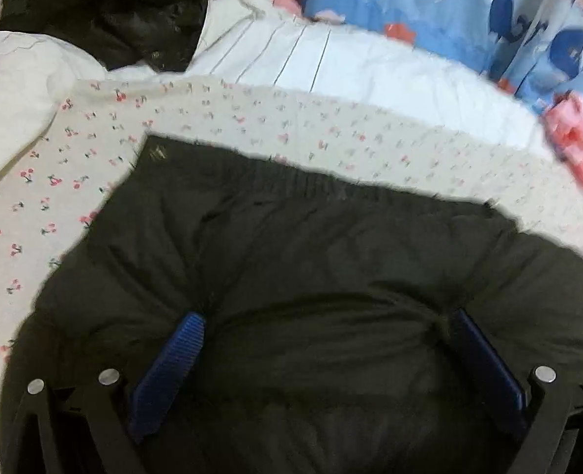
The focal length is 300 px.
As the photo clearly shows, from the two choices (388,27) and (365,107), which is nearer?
(365,107)

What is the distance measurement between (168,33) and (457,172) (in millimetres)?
482

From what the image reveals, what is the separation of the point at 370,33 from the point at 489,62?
0.432m

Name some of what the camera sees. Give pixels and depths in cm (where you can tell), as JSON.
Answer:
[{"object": "white striped quilt", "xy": [325, 61], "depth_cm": 47.5}, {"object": "elasticated hem", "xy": [317, 183]}]

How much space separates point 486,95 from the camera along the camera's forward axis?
548 millimetres

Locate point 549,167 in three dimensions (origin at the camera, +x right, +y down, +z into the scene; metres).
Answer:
(0.557, -0.149, 0.466)

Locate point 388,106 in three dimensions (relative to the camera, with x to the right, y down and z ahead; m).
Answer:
(0.156, -0.216, 0.447)

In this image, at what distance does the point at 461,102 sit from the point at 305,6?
1.514ft

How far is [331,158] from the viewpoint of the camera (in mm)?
320

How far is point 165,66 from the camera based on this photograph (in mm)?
373

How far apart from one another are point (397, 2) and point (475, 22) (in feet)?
0.839

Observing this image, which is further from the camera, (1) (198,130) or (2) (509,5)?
(2) (509,5)

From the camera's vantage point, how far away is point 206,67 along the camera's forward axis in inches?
16.11

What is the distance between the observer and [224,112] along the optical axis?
0.347 meters

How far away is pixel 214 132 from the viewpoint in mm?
311

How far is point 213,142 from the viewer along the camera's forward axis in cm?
29.6

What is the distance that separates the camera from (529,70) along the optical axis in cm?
56.8

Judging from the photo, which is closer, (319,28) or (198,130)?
(198,130)
